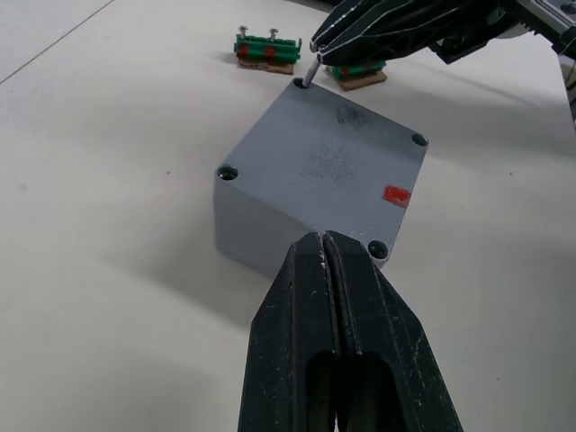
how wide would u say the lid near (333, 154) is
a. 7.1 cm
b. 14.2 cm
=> a. 7.1 cm
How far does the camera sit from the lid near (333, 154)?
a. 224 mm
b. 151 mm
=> b. 151 mm
